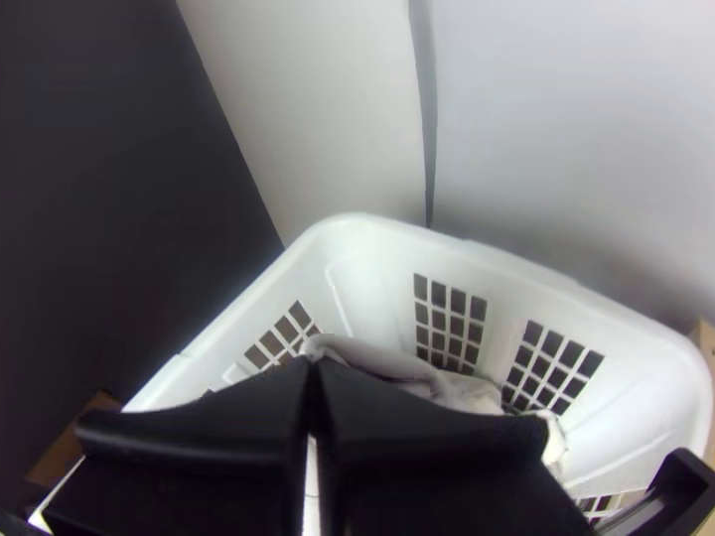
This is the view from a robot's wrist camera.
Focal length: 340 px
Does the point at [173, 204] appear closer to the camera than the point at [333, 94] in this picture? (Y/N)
N.

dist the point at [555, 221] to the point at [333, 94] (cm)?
Around 39.4 centimetres.

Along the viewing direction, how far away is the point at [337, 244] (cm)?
Around 38.2 centimetres.

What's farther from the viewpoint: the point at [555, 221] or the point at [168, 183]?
The point at [168, 183].

